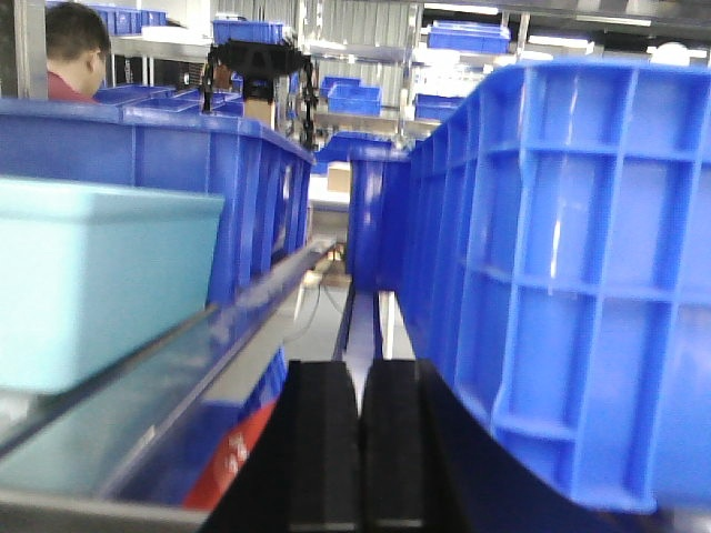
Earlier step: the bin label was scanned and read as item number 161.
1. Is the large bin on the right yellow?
No, it is blue.
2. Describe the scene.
Blue plastic bins stand on both sides of a narrow gap, with a pale teal bin at the left and dark gripper jaws at the bottom. Behind them are metal shelves holding more blue containers. A person with dark hair is partly visible at the upper left.
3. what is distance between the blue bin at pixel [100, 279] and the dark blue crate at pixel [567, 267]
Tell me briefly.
Roughly 23.1 centimeters in a straight line.
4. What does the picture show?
It shows a gripper's view between large plastic bins in an indoor space with metal shelves.
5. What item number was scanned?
Item number 161
